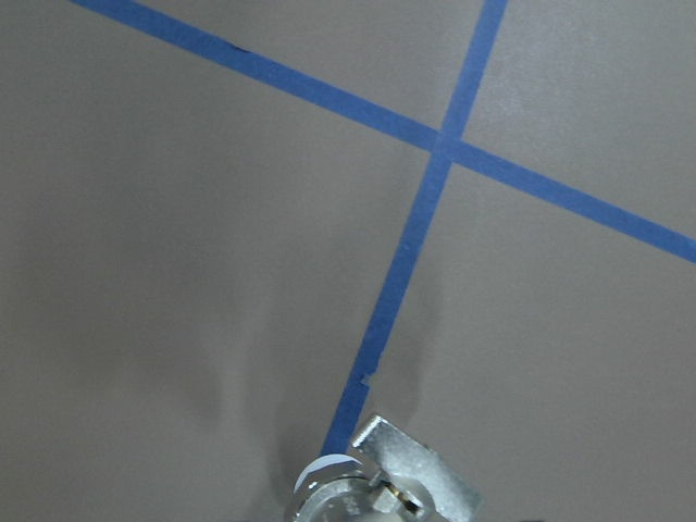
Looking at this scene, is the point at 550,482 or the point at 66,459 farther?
the point at 550,482

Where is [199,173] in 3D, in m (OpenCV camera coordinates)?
(-0.059, -0.035, 0.199)

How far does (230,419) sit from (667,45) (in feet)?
0.830

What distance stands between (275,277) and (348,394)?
0.056 metres

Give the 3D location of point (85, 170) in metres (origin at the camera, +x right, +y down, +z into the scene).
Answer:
(-0.101, -0.036, 0.194)

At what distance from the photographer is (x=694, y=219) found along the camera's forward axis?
0.752 ft

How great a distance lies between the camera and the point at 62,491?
0.190 metres

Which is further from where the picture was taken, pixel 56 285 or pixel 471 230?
pixel 471 230

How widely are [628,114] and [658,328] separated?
0.097m

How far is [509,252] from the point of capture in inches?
8.53

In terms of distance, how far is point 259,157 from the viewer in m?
0.203

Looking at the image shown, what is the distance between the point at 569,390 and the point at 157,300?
0.579ft

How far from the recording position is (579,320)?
220 millimetres

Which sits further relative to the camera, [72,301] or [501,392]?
[501,392]

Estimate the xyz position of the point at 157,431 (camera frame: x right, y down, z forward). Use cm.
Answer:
(-7.4, 6.5, 19.5)

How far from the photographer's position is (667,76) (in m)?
0.229

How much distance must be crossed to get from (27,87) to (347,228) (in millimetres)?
134

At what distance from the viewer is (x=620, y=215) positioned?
0.224 meters

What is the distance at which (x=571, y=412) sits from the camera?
0.718 ft

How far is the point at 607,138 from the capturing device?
224mm

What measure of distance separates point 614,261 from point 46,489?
249 mm
